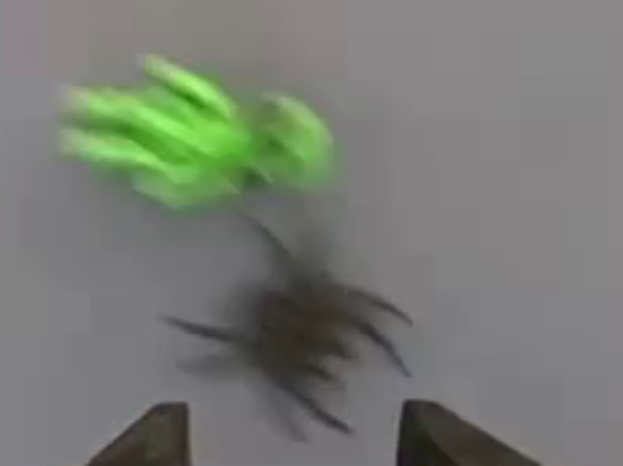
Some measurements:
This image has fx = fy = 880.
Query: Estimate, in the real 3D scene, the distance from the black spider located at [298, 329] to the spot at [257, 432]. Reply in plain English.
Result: That's roughly 19 mm.
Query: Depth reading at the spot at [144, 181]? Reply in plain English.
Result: The depth is 132 mm.
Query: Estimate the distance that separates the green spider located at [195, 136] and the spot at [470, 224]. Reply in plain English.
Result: 47 mm
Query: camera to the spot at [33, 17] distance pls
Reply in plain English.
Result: It's 136 mm away.
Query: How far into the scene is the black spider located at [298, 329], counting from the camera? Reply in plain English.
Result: 142 mm, roughly.
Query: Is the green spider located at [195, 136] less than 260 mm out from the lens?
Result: Yes.
